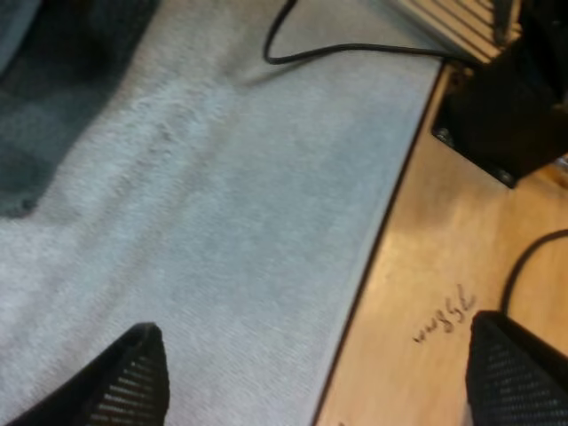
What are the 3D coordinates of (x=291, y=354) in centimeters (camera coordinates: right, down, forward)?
(-0.2, 8.2, 33.6)

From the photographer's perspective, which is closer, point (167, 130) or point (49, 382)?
point (49, 382)

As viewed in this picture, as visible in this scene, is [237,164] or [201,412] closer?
[201,412]

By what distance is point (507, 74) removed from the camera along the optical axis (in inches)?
15.07

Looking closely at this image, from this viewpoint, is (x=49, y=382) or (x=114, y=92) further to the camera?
(x=114, y=92)

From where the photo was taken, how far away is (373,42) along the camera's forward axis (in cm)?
45.9

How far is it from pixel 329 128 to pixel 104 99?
0.528 ft

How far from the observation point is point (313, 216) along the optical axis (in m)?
0.377

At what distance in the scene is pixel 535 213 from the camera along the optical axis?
47.2cm

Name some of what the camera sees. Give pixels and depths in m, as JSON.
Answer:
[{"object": "black block", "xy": [511, 115], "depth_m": 0.398}]

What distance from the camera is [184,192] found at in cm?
34.3

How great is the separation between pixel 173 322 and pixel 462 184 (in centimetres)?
26.3

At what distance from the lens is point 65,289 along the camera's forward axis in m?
0.296

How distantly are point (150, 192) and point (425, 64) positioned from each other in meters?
0.275

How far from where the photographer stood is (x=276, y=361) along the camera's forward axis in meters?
0.331

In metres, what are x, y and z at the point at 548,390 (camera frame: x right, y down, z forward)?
(0.035, 0.023, 0.076)

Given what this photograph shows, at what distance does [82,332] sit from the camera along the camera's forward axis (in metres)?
0.292

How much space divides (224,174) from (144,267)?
8.3 centimetres
